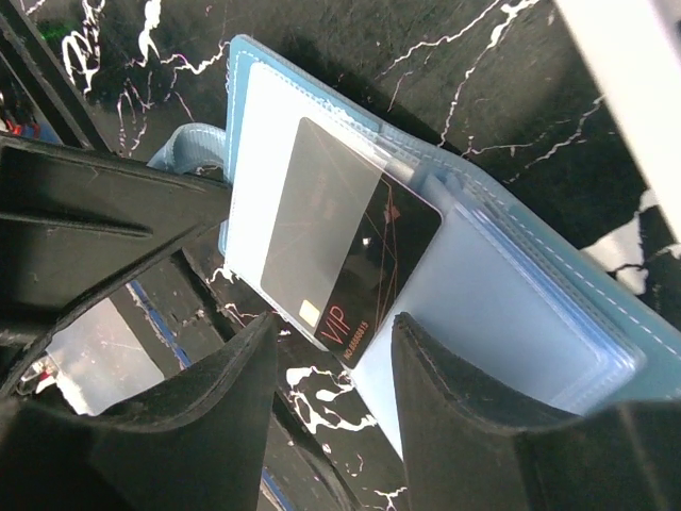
Estimate the distance from the camera to the spot at (385, 414). [millimeters]
177
What is the distance between the camera and the spot at (250, 394)? [millimeters]
106
Tell me the distance between the spot at (219, 269) and the spot at (385, 414). [millimeters]
114
